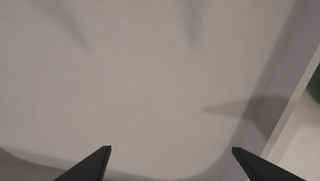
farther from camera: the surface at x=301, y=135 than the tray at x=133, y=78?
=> yes
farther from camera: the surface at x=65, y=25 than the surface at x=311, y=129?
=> no
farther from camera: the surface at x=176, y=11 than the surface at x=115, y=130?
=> no
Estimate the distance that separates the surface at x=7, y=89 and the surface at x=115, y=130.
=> 9.9 cm
